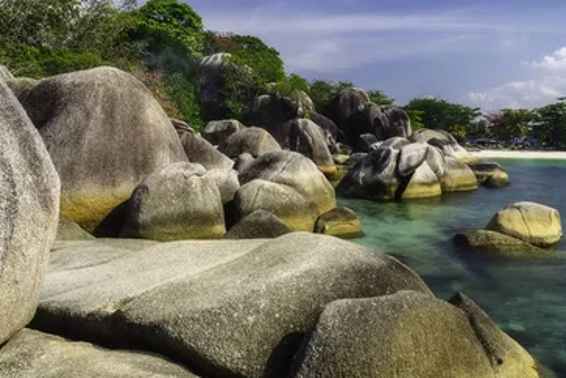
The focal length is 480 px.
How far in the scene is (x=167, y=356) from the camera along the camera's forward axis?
4.42m

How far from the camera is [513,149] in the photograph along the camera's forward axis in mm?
66147

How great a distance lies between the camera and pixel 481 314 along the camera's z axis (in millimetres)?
5997

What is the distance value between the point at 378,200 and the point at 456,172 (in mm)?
6280

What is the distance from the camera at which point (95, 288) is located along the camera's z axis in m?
5.43

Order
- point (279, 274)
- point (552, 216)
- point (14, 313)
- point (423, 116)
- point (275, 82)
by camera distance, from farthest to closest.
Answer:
point (423, 116) > point (275, 82) > point (552, 216) > point (279, 274) > point (14, 313)

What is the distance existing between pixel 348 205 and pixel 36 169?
17.3 meters

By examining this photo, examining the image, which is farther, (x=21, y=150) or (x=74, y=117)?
(x=74, y=117)

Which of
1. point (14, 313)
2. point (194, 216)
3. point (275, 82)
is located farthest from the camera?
point (275, 82)

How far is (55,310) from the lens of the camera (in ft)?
16.6

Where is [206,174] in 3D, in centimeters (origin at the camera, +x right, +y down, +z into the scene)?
(-180, -34, 1170)

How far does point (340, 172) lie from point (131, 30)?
51.4ft

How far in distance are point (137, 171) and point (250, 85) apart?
28183 millimetres

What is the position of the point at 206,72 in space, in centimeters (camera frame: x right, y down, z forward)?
(-602, -928, 3961)

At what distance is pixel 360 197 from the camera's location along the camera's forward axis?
22.8 meters

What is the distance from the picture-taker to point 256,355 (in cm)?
429

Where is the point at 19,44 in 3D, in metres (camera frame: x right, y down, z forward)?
(-12.04, -6.60, 23.43)

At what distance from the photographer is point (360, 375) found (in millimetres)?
3849

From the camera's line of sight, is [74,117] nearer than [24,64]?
Yes

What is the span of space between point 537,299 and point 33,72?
2017cm

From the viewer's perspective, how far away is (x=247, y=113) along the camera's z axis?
3854 cm

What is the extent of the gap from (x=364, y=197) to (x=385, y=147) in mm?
3215

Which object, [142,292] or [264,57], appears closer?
[142,292]
